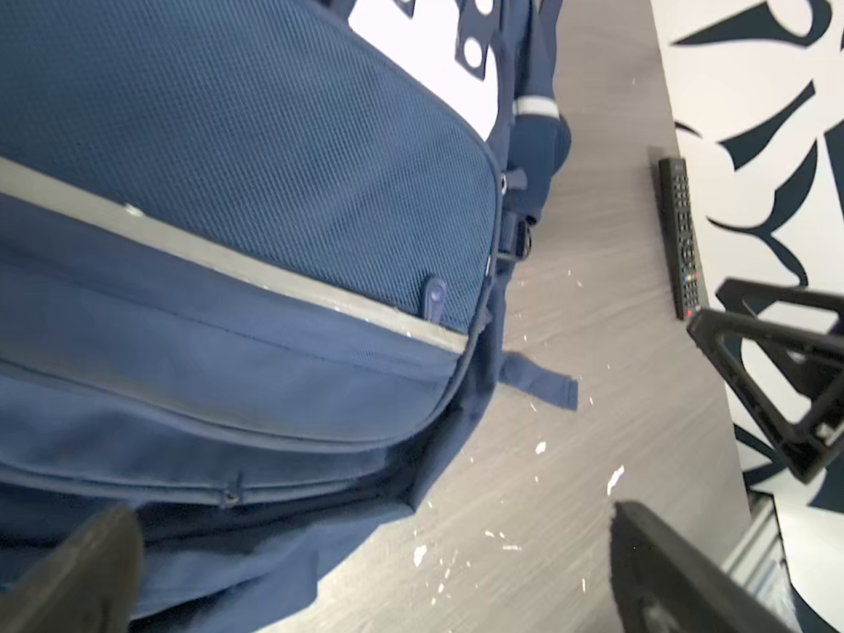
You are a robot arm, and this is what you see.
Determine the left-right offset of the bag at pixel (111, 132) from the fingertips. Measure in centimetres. Left by 8 cm
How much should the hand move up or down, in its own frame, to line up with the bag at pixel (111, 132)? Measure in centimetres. Up by 5 cm
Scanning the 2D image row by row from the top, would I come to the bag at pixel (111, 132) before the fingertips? Yes
